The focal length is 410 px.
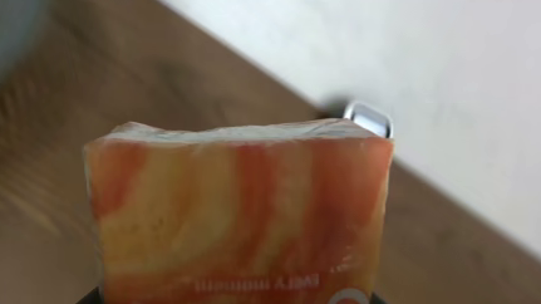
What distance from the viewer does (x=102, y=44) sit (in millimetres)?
504

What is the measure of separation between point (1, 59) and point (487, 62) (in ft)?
1.71

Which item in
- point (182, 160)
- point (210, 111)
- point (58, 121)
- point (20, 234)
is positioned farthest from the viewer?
point (210, 111)

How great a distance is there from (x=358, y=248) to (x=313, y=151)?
0.060 feet

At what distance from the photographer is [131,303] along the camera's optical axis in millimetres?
66

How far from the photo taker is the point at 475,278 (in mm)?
734

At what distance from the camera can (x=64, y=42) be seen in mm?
478

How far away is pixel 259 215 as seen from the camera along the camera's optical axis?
6.6cm

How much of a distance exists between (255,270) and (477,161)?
0.68 m

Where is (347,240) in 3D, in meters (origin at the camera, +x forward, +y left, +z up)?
(0.069, -0.012, -0.014)

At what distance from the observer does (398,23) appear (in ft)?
1.66

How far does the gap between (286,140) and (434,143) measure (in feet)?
2.12

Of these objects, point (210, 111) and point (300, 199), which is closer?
point (300, 199)

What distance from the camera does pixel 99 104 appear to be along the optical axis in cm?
47.7

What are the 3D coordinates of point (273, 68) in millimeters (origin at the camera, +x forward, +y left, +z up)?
(622, -2, 127)

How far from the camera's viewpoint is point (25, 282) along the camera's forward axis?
1.228 feet

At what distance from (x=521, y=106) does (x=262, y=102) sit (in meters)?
0.34

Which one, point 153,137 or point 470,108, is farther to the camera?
point 470,108

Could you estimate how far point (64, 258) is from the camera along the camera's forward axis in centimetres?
40.0

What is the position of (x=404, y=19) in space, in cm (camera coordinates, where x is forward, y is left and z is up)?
(50.0, -15.7, 15.7)

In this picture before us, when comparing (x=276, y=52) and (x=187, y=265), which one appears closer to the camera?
(x=187, y=265)

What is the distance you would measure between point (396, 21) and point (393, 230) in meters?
0.33

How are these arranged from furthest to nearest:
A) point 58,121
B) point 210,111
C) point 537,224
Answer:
point 537,224, point 210,111, point 58,121
